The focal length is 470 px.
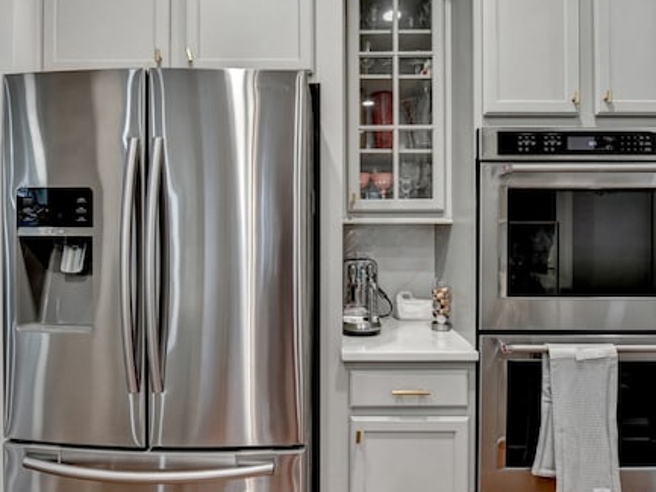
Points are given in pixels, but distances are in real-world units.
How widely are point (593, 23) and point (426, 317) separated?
1245 mm

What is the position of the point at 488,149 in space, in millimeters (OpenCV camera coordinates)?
(533, -327, 1619)

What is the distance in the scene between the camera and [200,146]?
1.34m

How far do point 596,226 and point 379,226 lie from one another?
34.2 inches

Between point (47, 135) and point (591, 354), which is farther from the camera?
point (591, 354)

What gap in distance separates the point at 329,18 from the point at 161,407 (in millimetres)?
1382

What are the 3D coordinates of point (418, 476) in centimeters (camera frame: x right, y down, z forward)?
(29, 76, 162)

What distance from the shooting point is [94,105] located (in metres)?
1.33

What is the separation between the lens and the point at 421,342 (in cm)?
173

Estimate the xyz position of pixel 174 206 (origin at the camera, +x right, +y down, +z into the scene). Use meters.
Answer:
(-0.44, -0.11, 1.33)

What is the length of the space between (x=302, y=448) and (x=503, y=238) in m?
0.93

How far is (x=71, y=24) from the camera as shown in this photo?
1.59m

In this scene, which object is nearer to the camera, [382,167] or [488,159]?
[488,159]

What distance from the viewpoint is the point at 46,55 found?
159 centimetres

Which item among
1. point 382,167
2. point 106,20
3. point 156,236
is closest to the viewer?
point 156,236

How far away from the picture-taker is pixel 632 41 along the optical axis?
168cm

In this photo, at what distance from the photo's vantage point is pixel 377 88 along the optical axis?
6.80ft

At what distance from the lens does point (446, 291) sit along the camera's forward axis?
6.41ft

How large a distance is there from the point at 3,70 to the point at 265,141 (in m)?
0.94

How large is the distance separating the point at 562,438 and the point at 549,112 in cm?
107

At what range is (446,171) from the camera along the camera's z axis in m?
2.03

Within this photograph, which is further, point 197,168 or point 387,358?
point 387,358

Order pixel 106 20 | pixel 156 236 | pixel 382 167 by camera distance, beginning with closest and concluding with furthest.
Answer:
1. pixel 156 236
2. pixel 106 20
3. pixel 382 167
